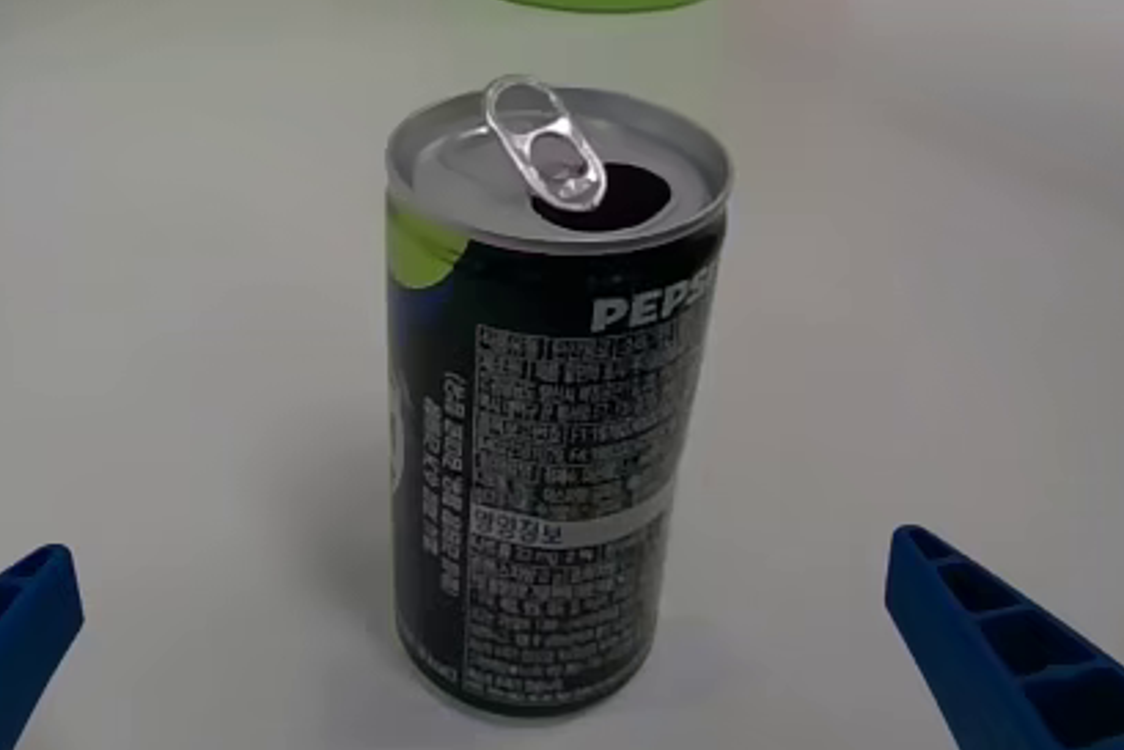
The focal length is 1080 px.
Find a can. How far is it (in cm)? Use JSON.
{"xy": [551, 303], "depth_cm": 14.9}
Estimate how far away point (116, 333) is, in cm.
29.9
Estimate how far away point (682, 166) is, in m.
0.169
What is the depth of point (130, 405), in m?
0.272
